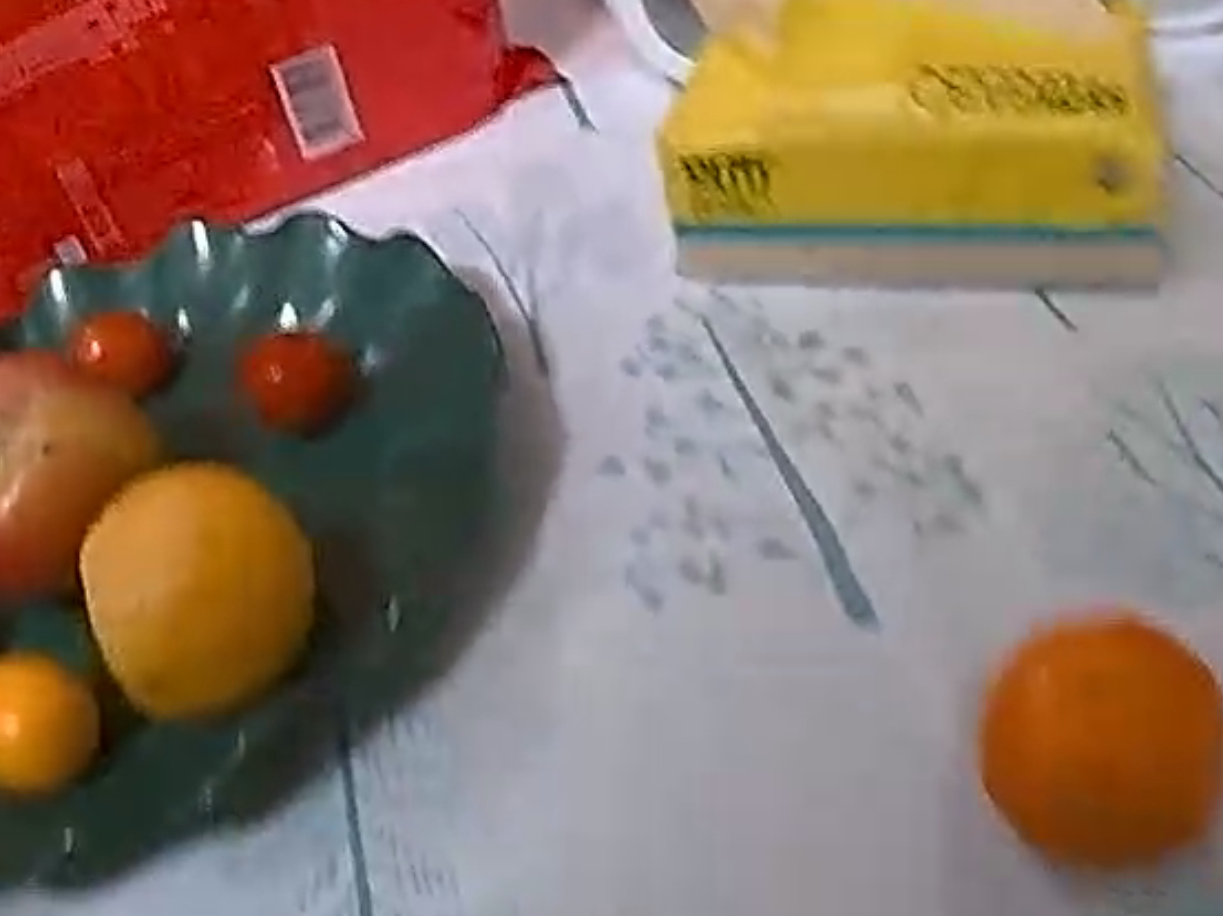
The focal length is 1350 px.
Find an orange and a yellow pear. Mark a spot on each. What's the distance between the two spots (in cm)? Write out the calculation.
Orange: at (1100, 740), depth ≈ 21.9 cm
Yellow pear: at (195, 587), depth ≈ 26.2 cm
Offset across the image ≈ 17.4 cm
Depth offset = 26.2 - 21.9 = 4.3 cm
Distance = √(offset across the image² + depth offset²) = √(17.4² + 4.3²) = 17.9 cm
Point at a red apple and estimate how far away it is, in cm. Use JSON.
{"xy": [23, 461], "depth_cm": 27.9}
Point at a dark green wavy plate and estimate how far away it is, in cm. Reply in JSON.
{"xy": [427, 434], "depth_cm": 32.7}
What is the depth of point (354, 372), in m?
0.36
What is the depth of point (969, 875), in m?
0.24
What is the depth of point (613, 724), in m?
0.28
